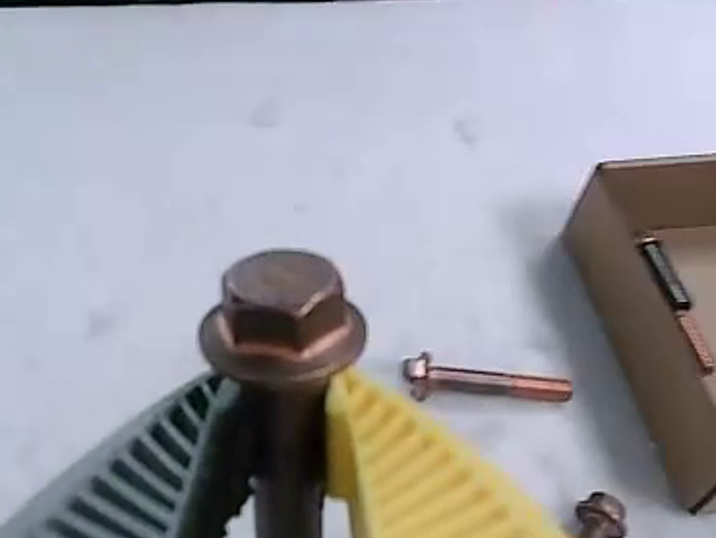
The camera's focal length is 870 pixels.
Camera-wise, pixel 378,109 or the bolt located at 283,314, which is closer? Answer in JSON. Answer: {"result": "bolt located at 283,314"}
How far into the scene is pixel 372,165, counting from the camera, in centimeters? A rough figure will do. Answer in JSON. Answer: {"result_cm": 46}
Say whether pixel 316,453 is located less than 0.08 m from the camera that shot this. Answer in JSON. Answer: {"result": false}
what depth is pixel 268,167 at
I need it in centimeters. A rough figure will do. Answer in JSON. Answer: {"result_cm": 45}
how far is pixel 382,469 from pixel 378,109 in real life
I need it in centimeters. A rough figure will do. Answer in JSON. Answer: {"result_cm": 40}
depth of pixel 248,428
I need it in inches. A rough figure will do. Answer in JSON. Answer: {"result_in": 5}
